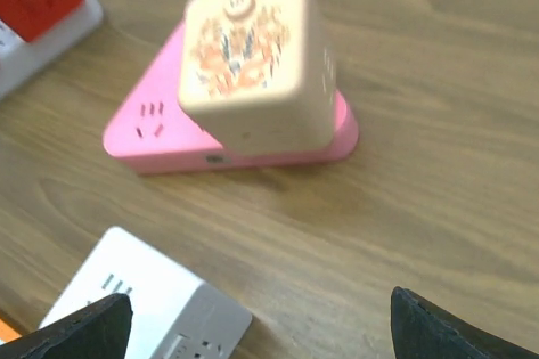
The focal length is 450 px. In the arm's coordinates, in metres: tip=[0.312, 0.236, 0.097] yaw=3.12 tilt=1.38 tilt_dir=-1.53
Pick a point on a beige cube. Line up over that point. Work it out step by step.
Beige cube: pixel (258, 64)
Where the gripper would land: (315, 356)
Offset right in the picture ≈ 0.006 m (as if seen from straight overhead; perspective puts the point's pixel left of the landing spot)
Offset up in the picture ≈ 0.091 m
Picture right, in the arm's axes = (cos(yaw), sin(yaw)) = (cos(3.12), sin(3.12)) = (-1.000, 0.022)
Picture up, in the arm's axes = (-sin(yaw), cos(yaw)) = (-0.022, -1.000)
Move = offset right * picture right + offset up * picture up = 0.006 * (-1.000, 0.022) + 0.091 * (-0.022, -1.000) = (-0.008, -0.091) m
Target = tip + move = (0.312, 0.236) + (-0.008, -0.091) = (0.304, 0.145) m
Distance to move = sqrt((-0.008)^2 + (-0.091)^2) = 0.091 m
Lined up before moving (within 0.02 m)? 0.091 >= 0.02, so no
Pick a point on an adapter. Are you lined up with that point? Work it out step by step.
Adapter: pixel (187, 327)
Where the gripper would land: (315, 356)
Offset right in the picture ≈ -0.038 m
Offset up in the picture ≈ 0.002 m
Picture right, in the arm's axes = (cos(yaw), sin(yaw)) = (cos(3.12), sin(3.12)) = (-1.000, 0.022)
Picture up, in the arm's axes = (-sin(yaw), cos(yaw)) = (-0.022, -1.000)
Move = offset right * picture right + offset up * picture up = -0.038 * (-1.000, 0.022) + 0.002 * (-0.022, -1.000) = (0.038, -0.003) m
Target = tip + move = (0.312, 0.236) + (0.038, -0.003) = (0.350, 0.233) m
Distance to move = sqrt(0.038^2 + (-0.003)^2) = 0.038 m
Lined up (within 0.02 m)? 0.038 >= 0.02, so no
